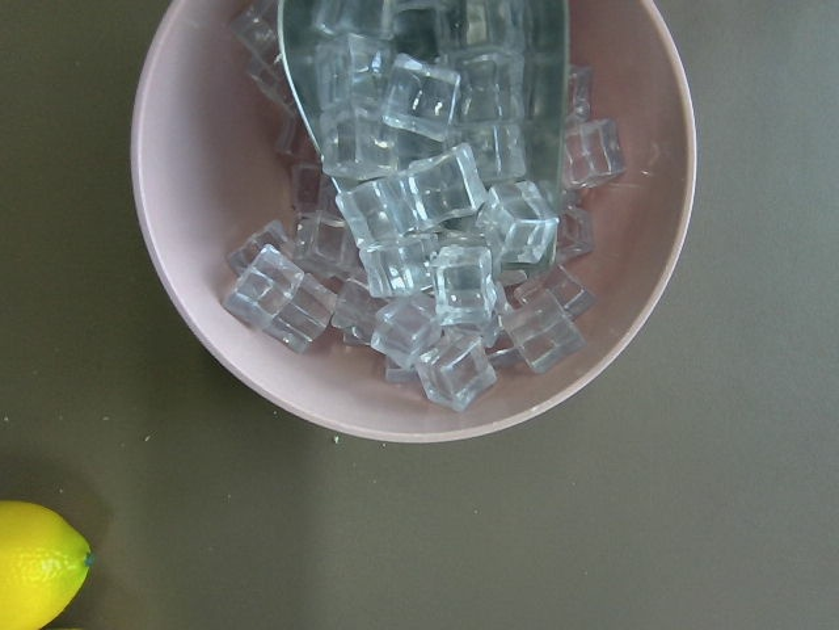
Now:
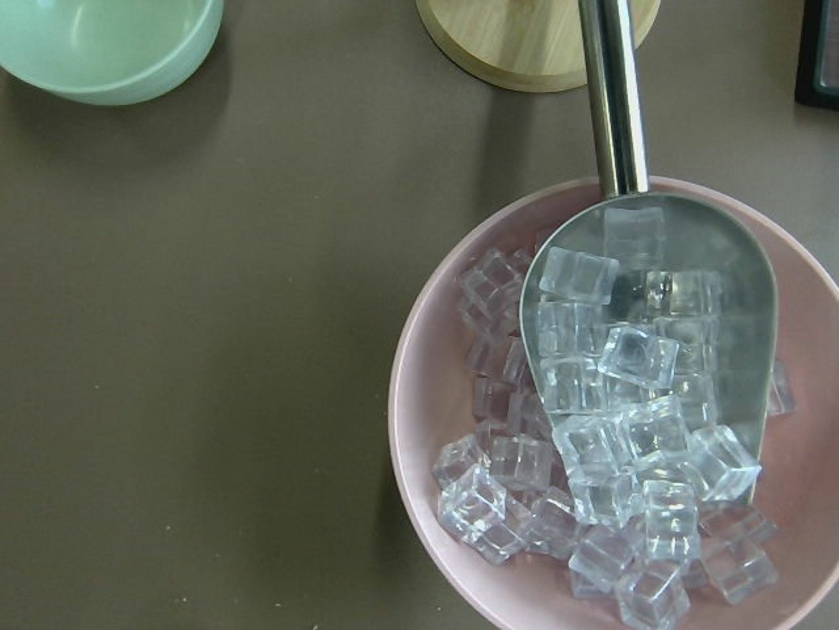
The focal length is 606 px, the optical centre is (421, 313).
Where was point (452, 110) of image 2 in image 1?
out of view
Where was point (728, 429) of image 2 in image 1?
[532, 186]
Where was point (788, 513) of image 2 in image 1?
[607, 282]
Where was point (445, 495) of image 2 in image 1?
[239, 280]
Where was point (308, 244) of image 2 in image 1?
[95, 20]
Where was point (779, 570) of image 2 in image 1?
[588, 336]
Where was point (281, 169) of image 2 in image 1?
out of view
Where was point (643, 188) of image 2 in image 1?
out of view
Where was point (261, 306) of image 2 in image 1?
[48, 98]
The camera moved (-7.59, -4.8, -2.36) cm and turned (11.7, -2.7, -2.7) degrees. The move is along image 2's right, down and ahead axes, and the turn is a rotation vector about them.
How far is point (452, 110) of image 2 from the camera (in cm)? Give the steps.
Match in image 1: out of view, so can't triangulate
Depth ≈ 36.4 cm
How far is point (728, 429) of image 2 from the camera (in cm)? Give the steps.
Match in image 1: (532, 186)
Lens distortion: small
With the camera's turn undone = (532, 186) rotated by (-11.7, 2.7, 2.7) degrees = (562, 317)
Shift in x = 562 − 728 = -166 px
Pixels from centre = 562 − 421 = 141 px
Depth = (focal length × move right − pixels from centre × move ahead) / shift = (606 × (-7.59) − 141 × (-2.36)) / (-166) = (-4599.54 − (-332.76)) / (-166) = -4266.78 / (-166) = 25.7 cm
